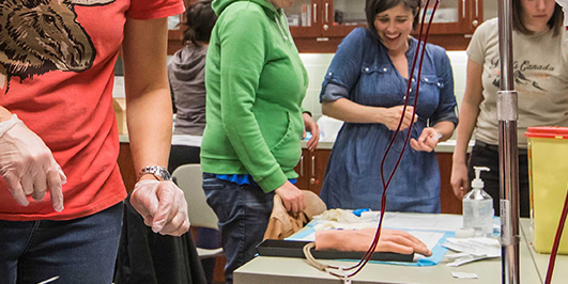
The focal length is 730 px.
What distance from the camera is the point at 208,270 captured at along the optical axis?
3.44 metres

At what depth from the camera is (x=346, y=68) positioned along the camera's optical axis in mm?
2578

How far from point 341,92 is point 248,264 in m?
1.07

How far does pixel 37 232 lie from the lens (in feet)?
3.61

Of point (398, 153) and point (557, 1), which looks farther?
point (398, 153)

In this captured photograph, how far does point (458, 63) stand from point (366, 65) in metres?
2.31

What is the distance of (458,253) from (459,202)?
2.19 meters

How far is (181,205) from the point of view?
3.83ft

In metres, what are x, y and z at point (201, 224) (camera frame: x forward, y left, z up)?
(3.07, 0.35, -0.35)

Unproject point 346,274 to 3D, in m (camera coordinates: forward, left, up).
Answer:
(1.50, -0.12, -0.27)

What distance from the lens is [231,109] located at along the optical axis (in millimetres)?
2163

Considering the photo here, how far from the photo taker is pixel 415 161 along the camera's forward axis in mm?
2528

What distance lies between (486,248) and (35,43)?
44.6 inches

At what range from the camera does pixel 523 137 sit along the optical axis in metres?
2.57

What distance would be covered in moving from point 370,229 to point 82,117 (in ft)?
2.89

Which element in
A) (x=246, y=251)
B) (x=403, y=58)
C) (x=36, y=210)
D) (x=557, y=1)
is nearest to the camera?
(x=557, y=1)

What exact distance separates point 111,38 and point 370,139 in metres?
1.47

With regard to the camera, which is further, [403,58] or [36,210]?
[403,58]

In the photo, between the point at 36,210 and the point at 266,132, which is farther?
the point at 266,132

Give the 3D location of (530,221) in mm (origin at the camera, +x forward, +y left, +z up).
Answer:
(2264, -732, -239)

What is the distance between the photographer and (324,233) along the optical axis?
66.8 inches

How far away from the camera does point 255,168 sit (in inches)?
85.0

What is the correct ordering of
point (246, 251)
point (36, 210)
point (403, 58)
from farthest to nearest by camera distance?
point (403, 58) → point (246, 251) → point (36, 210)
